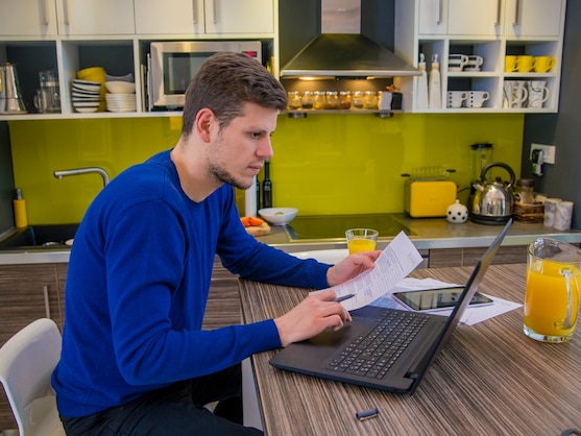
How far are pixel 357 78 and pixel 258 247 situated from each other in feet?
5.40

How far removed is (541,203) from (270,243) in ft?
4.78

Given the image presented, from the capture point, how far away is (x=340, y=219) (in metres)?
3.12

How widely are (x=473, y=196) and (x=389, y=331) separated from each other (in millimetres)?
2042

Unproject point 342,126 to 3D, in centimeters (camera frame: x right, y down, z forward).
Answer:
(29, -51, 312)

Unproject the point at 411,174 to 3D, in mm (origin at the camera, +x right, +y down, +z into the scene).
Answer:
(699, -250, 3208)

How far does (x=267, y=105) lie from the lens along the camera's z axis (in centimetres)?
128

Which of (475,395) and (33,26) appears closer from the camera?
(475,395)

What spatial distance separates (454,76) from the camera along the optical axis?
2.79m

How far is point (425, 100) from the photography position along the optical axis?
2.77m

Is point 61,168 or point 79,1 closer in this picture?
point 79,1

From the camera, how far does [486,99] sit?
2878mm

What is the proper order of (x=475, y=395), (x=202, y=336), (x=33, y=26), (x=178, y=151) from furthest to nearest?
(x=33, y=26) > (x=178, y=151) > (x=202, y=336) > (x=475, y=395)

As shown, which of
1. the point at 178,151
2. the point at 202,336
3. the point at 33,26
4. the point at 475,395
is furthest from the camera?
the point at 33,26

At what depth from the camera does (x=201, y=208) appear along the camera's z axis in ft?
4.70

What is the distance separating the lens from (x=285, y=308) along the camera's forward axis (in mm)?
1397

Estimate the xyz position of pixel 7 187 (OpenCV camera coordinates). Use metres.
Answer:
(-1.46, -0.16, 2.88)

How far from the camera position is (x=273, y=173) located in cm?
312

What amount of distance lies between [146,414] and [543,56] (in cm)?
260

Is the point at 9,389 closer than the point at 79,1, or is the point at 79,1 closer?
the point at 9,389

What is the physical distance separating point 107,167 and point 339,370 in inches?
92.3

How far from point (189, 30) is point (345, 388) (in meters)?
2.07

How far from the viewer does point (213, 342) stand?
1.14m
